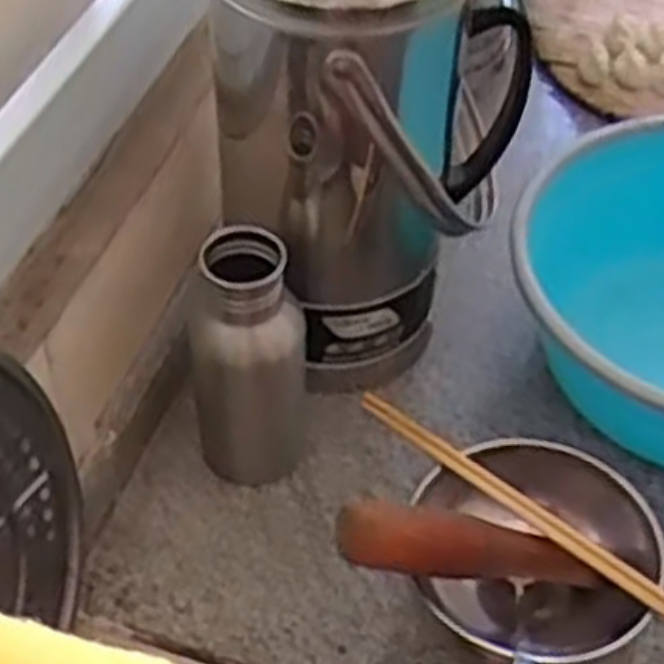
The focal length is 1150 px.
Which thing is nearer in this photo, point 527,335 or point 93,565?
point 93,565

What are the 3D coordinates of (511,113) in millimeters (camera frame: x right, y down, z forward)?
(117, -142, 757)

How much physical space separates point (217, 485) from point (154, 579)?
0.083 meters

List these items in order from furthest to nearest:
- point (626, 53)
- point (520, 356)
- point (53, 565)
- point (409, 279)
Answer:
point (626, 53), point (520, 356), point (409, 279), point (53, 565)

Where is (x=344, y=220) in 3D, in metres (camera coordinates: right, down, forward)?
(0.008, -0.072, 0.755)

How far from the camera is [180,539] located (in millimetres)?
733

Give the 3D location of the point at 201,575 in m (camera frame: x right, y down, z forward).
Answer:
(-0.081, 0.152, 0.715)

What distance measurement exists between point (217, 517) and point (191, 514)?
1.7 centimetres

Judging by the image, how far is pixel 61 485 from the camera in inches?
25.29

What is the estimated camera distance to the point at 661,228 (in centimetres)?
82.5

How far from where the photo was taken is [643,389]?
68.2 centimetres

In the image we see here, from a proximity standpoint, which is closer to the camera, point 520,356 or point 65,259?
point 65,259

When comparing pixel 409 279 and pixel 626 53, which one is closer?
pixel 409 279

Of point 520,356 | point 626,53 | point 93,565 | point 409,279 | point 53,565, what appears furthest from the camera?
point 626,53

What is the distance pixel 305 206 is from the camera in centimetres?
74.1

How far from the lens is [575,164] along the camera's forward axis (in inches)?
32.78

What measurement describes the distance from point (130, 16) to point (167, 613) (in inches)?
14.78

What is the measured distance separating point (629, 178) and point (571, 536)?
0.297 meters

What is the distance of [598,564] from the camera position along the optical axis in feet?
2.104

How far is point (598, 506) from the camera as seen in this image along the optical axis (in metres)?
0.689

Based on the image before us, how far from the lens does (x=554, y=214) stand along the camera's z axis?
0.822 m

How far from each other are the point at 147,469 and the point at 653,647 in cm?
34.0
